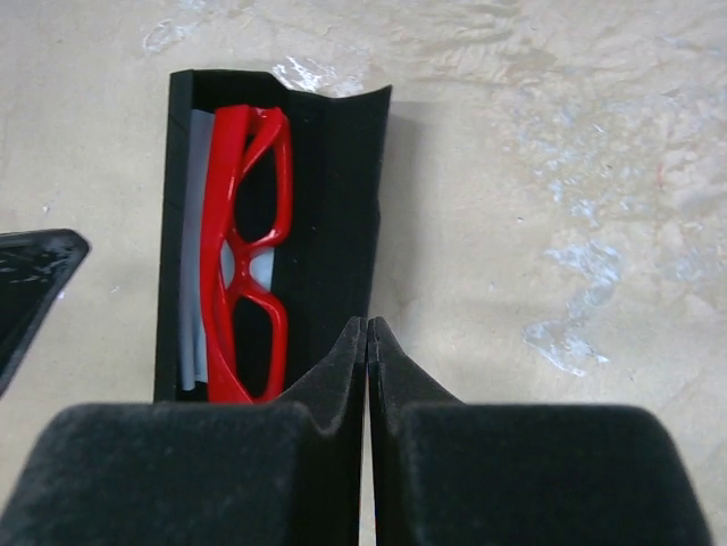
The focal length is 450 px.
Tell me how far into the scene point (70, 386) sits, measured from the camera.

0.258 meters

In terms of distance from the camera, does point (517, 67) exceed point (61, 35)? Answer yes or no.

No

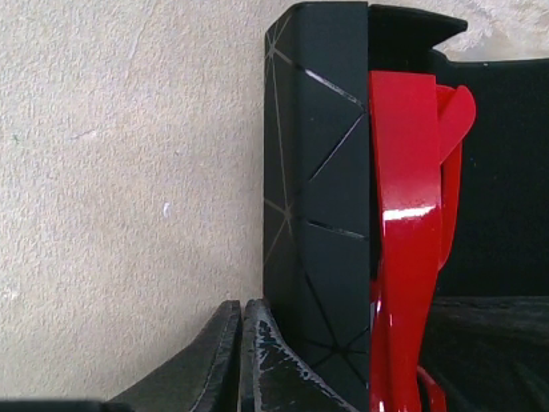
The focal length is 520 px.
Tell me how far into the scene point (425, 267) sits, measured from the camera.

0.134 meters

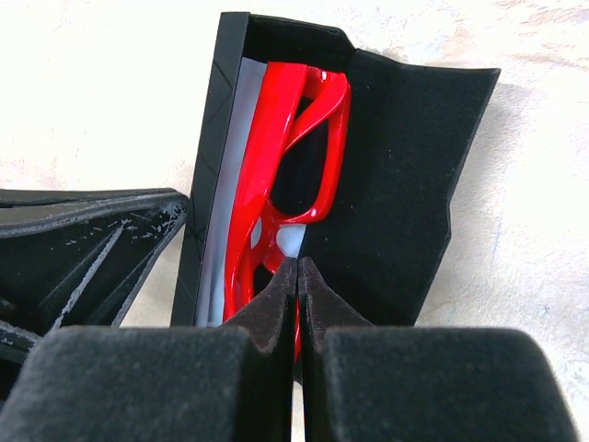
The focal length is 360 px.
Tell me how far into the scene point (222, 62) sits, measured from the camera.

0.138 meters

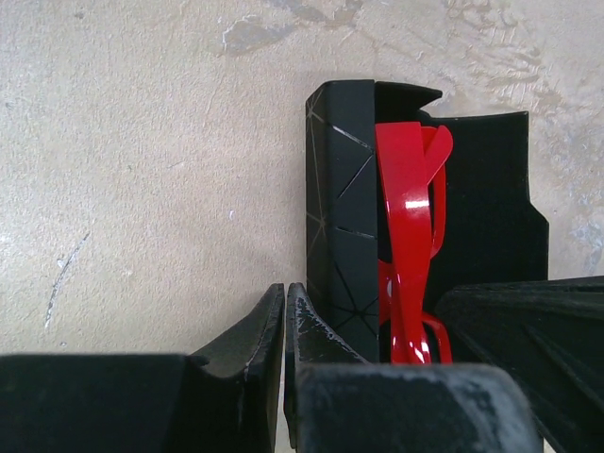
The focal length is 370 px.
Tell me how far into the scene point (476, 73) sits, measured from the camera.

0.198 meters

